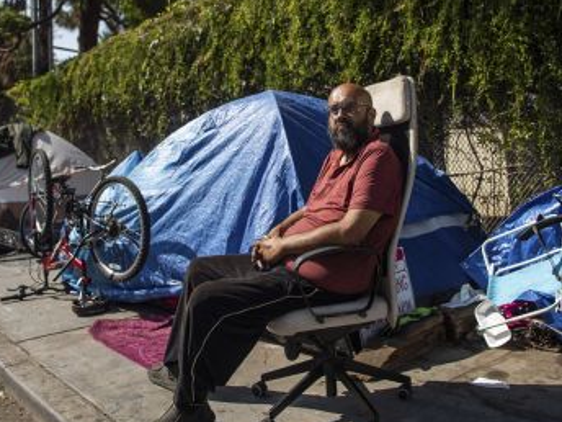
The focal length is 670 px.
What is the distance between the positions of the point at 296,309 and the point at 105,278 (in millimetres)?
3070

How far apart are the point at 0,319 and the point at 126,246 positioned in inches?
50.4

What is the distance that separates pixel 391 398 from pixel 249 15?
18.2 feet

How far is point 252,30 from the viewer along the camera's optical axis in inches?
317

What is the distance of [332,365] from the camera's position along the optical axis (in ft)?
11.5

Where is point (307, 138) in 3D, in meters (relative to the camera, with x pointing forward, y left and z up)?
(5.32, -0.21, 0.58)

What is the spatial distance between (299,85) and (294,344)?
170 inches

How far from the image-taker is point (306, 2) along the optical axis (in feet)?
23.7

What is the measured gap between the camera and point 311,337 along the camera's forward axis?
135 inches

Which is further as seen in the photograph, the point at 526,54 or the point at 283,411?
the point at 526,54

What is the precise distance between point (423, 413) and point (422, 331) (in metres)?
0.94

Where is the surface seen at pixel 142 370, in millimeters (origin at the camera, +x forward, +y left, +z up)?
(4350, 888, -1023)

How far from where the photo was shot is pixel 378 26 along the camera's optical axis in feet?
21.1

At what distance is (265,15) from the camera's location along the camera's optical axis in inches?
307

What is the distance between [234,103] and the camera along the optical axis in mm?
5865

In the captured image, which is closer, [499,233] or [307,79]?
[499,233]

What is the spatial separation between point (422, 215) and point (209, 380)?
2742 millimetres

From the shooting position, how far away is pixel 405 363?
427 cm

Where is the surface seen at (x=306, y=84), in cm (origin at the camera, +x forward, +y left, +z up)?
(733, -28, 140)

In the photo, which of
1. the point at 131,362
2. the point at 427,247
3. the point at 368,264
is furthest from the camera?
the point at 427,247

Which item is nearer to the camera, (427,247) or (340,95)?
(340,95)

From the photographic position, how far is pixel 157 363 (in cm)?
438

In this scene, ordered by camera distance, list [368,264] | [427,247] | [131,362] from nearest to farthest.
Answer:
[368,264], [131,362], [427,247]
